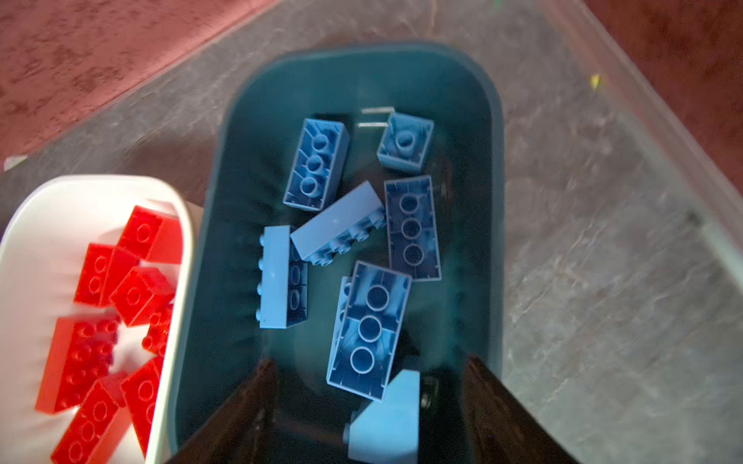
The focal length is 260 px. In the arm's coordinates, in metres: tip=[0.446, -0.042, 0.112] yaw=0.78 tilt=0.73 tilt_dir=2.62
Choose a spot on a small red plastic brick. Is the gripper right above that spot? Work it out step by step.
Small red plastic brick: pixel (101, 421)
Spot straight below the gripper: (386, 345)
Offset right in the picture ~ -0.218 m
Offset up in the picture ~ -0.060 m
Picture right, in the arm's axes = (cos(yaw), sin(yaw)) = (cos(0.78), sin(0.78)) = (0.711, 0.703)
Picture up, in the arm's axes = (-sin(yaw), cos(yaw)) = (-0.703, 0.711)
Move = offset right * picture right + offset up * picture up = -0.218 * (0.711, 0.703) + (-0.060) * (-0.703, 0.711) = (-0.113, -0.196) m
Target = tip + move = (0.446, -0.042) + (-0.113, -0.196) = (0.333, -0.238) m
Length of the move = sqrt((-0.113)**2 + (-0.196)**2) = 0.226 m
Lined up (within 0.02 m)? 0.226 >= 0.02, so no
